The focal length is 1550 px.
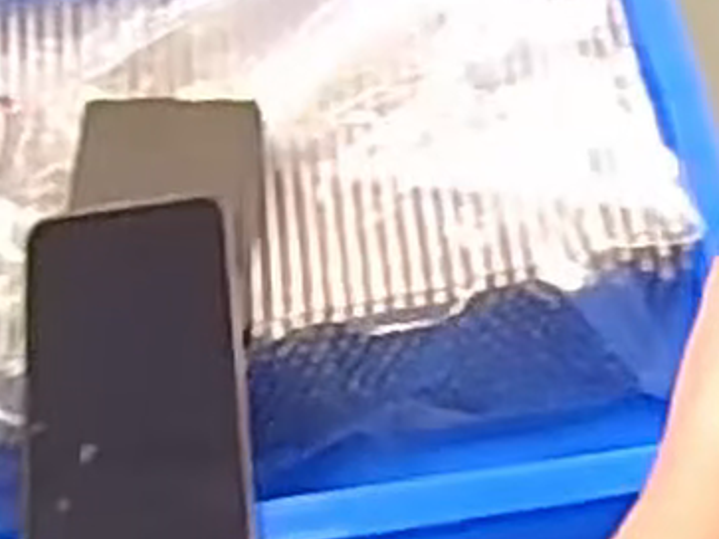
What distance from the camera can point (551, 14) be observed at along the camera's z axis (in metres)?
0.655

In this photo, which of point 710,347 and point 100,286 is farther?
point 100,286

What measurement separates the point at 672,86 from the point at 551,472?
0.171 meters

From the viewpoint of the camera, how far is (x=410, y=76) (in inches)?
25.33

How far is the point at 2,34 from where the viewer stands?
2.249 feet

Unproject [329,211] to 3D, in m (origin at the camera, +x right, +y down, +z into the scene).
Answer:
(-0.011, -0.024, 0.623)

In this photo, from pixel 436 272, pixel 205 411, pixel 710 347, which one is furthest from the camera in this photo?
pixel 436 272

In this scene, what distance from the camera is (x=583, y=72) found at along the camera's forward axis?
63.0 cm

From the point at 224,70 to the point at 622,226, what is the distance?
0.187 metres

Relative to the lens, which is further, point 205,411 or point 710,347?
point 205,411

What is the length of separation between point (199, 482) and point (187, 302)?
7.0 cm

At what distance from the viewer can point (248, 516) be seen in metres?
0.524

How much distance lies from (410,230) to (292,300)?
54mm

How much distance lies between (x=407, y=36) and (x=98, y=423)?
0.707 feet

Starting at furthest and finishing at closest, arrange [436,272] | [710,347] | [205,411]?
1. [436,272]
2. [205,411]
3. [710,347]

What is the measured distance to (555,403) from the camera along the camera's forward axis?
2.036 ft

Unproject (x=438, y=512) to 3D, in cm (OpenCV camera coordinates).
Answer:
(2.8, 8.5, 54.9)

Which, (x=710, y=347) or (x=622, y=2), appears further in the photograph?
(x=622, y=2)

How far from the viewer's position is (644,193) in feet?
1.936

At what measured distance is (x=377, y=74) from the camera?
646mm

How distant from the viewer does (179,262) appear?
1.880 ft

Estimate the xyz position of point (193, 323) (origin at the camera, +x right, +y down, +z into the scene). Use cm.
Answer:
(-5.8, 1.9, 55.8)

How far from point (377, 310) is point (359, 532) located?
0.306 ft
